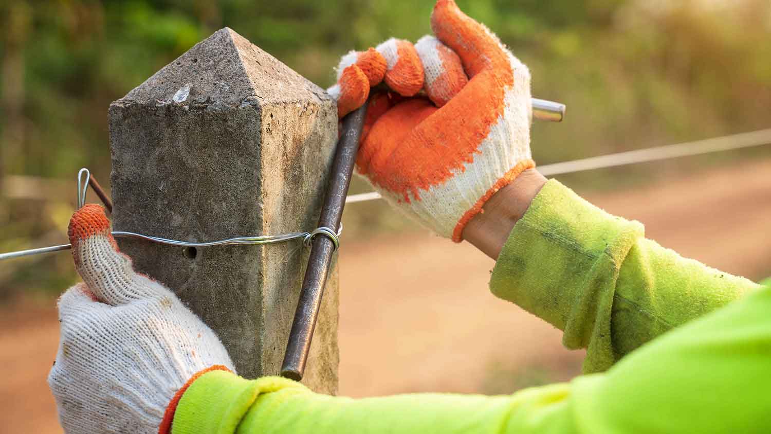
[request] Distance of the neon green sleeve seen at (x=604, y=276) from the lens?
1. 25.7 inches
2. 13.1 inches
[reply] 1
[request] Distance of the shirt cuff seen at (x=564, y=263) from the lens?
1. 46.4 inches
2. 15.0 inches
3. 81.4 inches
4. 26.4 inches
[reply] 4
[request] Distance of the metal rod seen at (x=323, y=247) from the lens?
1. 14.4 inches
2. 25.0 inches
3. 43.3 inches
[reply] 2
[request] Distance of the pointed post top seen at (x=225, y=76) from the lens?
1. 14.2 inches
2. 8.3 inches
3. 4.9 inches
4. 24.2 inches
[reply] 4
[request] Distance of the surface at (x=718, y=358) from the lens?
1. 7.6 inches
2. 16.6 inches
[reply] 2
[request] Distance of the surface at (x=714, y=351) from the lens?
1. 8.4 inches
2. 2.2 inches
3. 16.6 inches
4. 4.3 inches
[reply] 3
